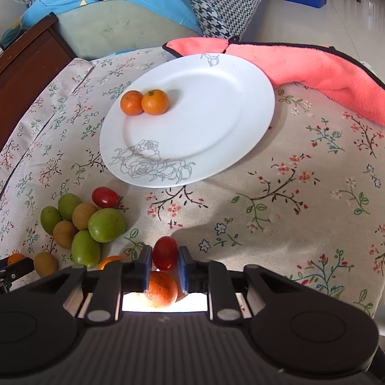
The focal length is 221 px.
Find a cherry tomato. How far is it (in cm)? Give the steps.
Pixel: (164, 253)
Opposite edges: (163, 270), (166, 236)
Size in the image = sqrt((166 - 163)**2 + (270 - 236)**2) = 34 px
Physical size ~ 2.3 cm
Distance from the camera = focal length * physical size / size in the image = 221 * 2.3 / 34 = 14.9 cm
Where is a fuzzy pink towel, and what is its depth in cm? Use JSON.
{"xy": [314, 74], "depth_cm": 16.1}
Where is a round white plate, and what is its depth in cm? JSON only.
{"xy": [225, 118], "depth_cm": 20.2}
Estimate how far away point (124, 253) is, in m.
0.190
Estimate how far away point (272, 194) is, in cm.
16.4
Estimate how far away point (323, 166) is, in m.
0.154
